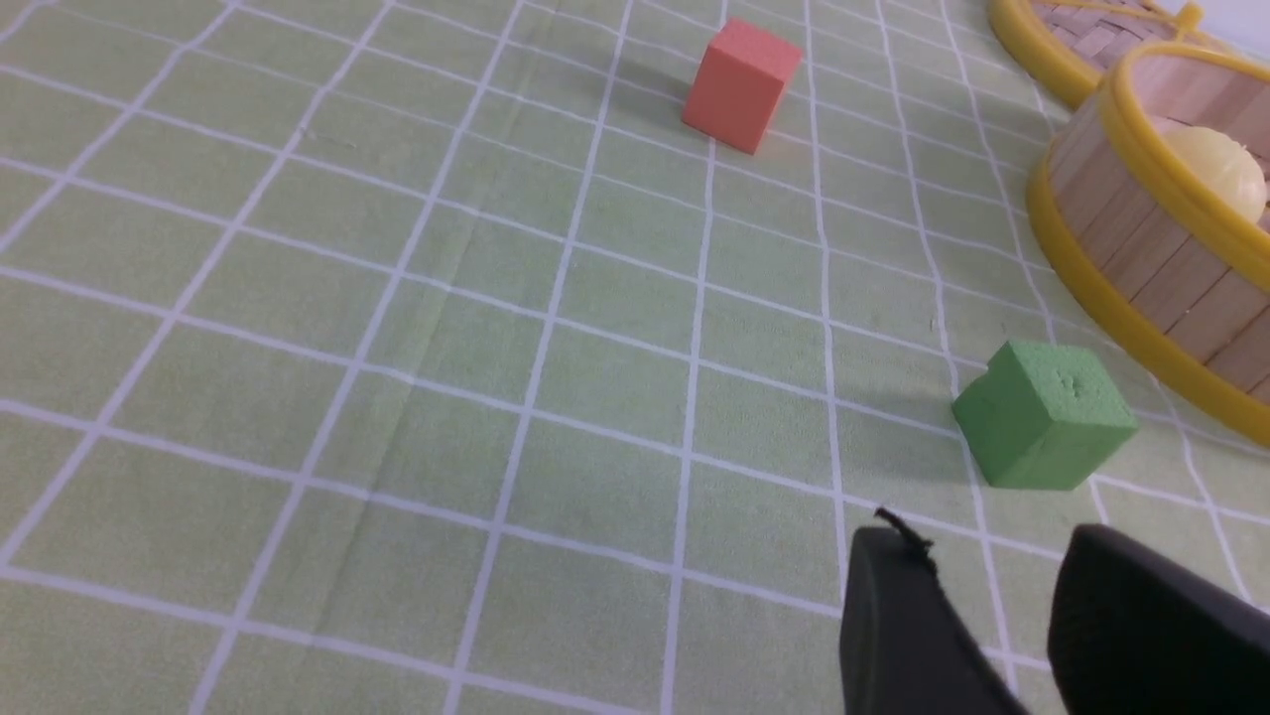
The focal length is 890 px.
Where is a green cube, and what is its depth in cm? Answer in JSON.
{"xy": [1047, 420], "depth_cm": 26.9}
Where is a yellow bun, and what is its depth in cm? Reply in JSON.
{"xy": [1218, 160], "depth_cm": 37.8}
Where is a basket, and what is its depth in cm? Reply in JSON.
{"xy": [1157, 254], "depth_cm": 35.2}
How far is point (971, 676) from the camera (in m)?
0.080
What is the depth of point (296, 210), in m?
0.278
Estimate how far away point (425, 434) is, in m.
0.236
